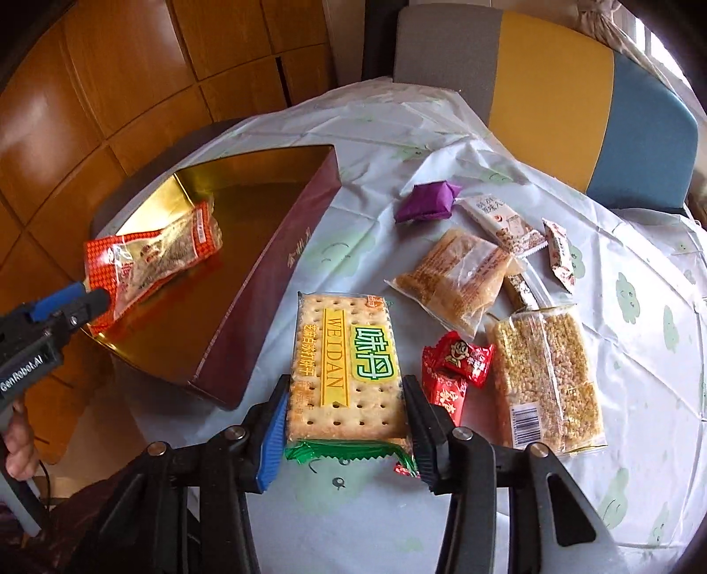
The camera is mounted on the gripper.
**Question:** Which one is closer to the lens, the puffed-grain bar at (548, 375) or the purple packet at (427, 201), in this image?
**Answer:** It's the puffed-grain bar.

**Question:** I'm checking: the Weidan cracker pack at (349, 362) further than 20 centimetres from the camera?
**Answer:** No.

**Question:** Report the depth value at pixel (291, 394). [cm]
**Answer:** That's 10.1 centimetres.

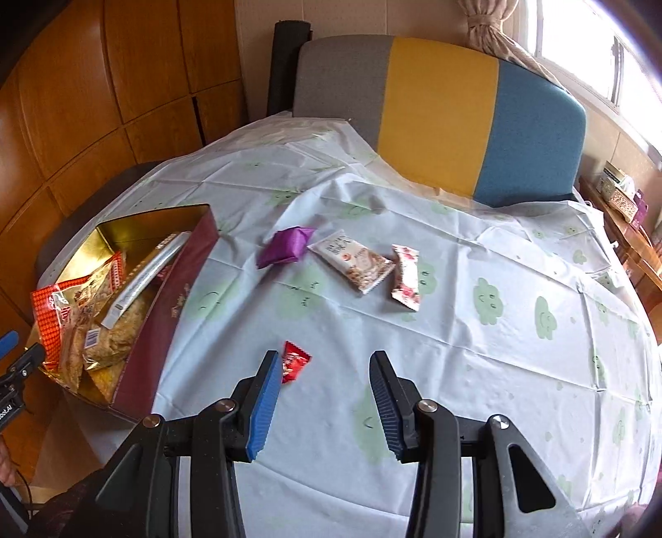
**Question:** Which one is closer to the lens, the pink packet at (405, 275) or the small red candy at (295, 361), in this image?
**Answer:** It's the small red candy.

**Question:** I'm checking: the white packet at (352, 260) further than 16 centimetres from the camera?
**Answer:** Yes.

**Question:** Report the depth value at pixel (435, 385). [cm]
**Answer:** That's 20.4 centimetres.

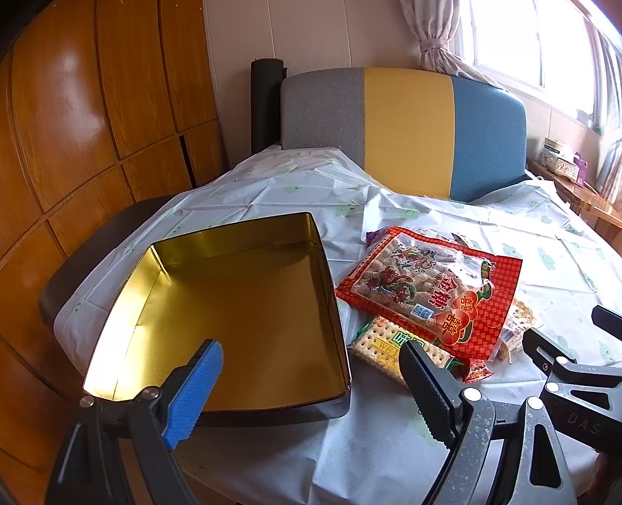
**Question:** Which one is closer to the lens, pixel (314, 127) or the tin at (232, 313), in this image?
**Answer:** It's the tin at (232, 313).

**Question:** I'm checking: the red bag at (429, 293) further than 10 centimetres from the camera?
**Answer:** Yes.

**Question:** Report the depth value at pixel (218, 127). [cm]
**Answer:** That's 132.0 centimetres.

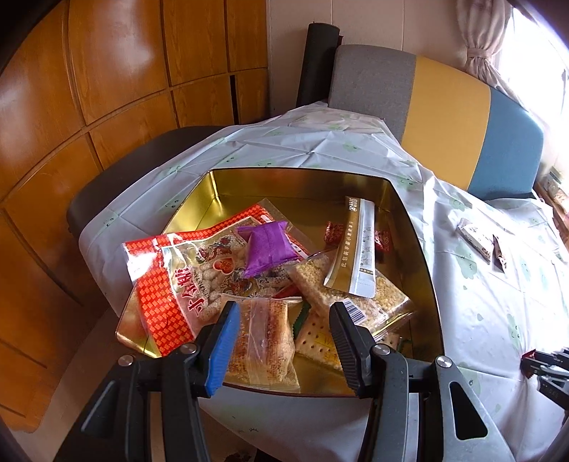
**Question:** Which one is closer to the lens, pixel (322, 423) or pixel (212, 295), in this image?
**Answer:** It's pixel (322, 423).

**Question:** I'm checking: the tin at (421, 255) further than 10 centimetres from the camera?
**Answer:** Yes.

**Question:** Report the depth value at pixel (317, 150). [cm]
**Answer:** That's 46.8 centimetres.

